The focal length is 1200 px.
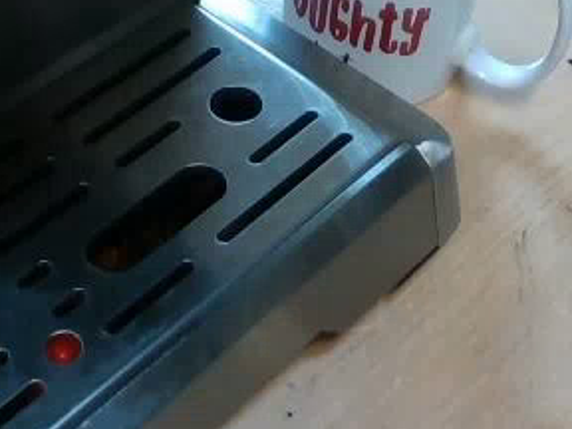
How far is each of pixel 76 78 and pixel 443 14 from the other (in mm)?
148

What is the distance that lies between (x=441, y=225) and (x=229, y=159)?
84mm

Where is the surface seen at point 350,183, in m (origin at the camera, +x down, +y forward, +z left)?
(-0.010, 0.400, -0.022)

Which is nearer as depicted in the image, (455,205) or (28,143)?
(28,143)

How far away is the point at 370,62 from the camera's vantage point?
0.487 meters

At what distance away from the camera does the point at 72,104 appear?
41.7cm

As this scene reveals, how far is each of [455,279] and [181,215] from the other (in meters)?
0.117

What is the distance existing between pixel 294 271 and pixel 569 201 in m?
0.153

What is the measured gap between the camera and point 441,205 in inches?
16.80

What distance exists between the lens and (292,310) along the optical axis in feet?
1.259

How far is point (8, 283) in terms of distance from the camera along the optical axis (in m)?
0.366

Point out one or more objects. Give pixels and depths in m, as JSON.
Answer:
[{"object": "red float button", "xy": [64, 348], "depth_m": 0.353}]

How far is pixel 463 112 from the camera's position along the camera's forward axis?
1.682 feet

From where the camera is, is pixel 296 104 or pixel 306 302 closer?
pixel 306 302

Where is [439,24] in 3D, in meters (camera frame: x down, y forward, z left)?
(-0.076, 0.479, -0.062)

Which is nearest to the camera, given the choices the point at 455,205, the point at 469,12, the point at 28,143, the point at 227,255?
the point at 227,255

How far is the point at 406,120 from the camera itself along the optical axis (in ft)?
1.400

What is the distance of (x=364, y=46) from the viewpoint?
0.481m
